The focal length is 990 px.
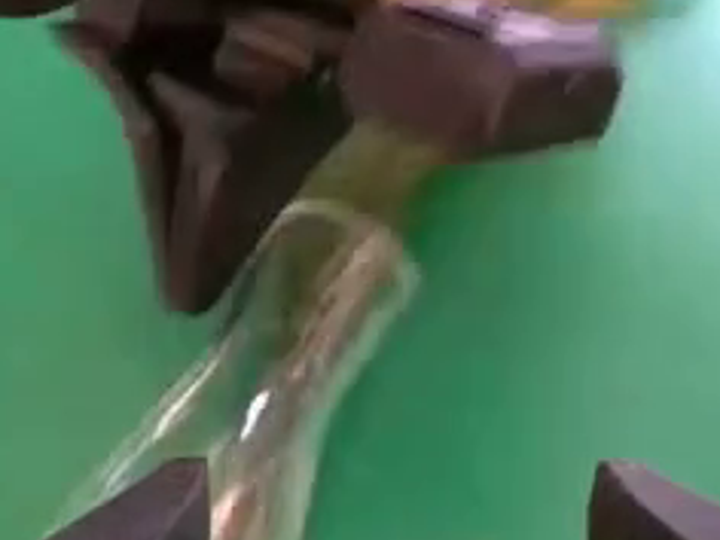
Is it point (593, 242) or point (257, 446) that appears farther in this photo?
point (593, 242)

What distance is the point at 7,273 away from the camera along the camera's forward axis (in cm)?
32.6

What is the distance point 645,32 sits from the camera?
0.38m

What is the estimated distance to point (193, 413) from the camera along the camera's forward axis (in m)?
0.28

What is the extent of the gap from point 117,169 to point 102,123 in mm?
27

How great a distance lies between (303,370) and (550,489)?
0.07 m

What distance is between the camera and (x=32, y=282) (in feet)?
1.06

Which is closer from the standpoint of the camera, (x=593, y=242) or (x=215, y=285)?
(x=215, y=285)

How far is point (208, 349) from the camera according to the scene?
0.30 meters

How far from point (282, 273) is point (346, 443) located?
5.6cm

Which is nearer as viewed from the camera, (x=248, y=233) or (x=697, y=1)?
(x=248, y=233)

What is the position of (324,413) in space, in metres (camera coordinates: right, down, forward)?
(-0.010, 0.041, 0.277)

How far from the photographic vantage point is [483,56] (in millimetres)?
169

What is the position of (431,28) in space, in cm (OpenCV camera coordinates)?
(1.2, -4.2, 17.7)

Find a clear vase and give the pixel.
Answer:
(279, 370)

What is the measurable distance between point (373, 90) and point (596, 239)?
0.15 meters

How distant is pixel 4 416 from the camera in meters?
0.29

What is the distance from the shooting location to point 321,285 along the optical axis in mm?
291
